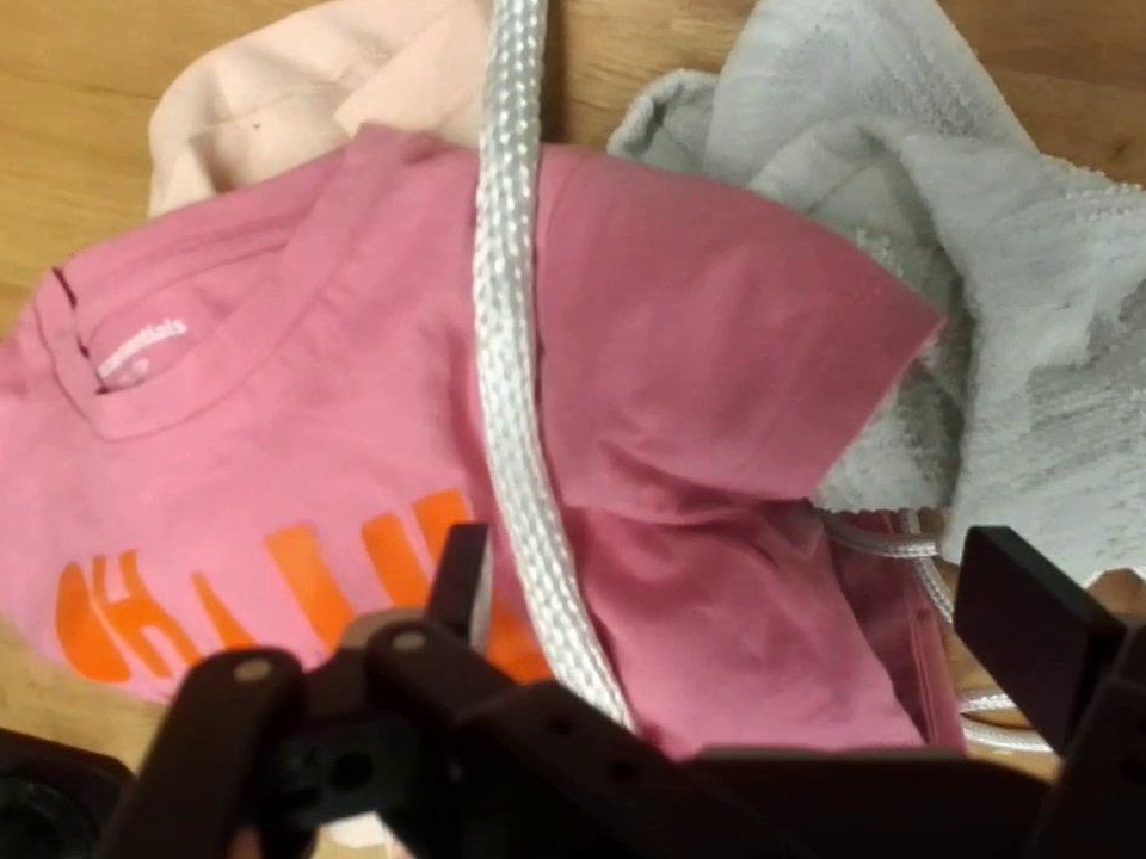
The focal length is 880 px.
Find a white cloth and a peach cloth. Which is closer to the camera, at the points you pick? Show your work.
White cloth: at (1084, 311), depth ~ 17.5 cm
Peach cloth: at (320, 96), depth ~ 23.6 cm
Comparison: 17.5 < 23.6
Answer: white cloth
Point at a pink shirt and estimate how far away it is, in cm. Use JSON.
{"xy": [392, 419], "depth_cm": 21.0}
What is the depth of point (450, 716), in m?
0.097
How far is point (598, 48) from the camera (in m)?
0.233
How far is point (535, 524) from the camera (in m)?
0.202
